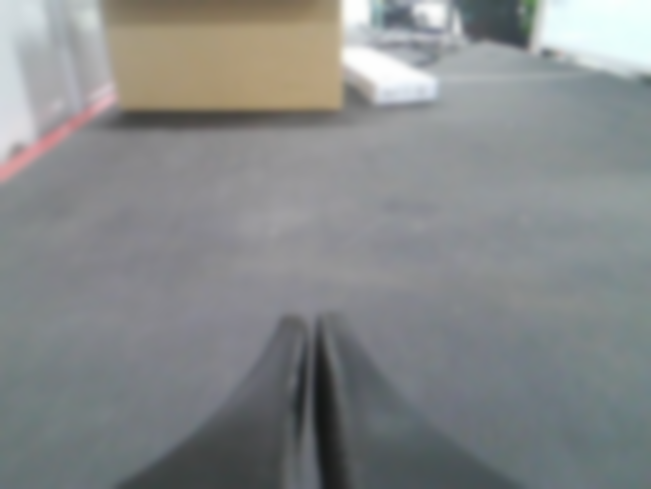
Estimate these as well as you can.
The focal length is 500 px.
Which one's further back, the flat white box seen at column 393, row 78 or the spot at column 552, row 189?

The flat white box seen at column 393, row 78

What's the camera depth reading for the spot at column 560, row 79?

About 51.3 inches

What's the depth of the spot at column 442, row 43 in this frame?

About 79.9 inches

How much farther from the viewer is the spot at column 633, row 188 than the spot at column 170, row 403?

About 12.2 inches

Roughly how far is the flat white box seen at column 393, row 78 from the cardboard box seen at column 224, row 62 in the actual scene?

About 14.4 inches

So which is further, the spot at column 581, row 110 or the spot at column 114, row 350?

The spot at column 581, row 110

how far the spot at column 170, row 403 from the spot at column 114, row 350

About 2.9 inches

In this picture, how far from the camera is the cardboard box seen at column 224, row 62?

About 38.7 inches

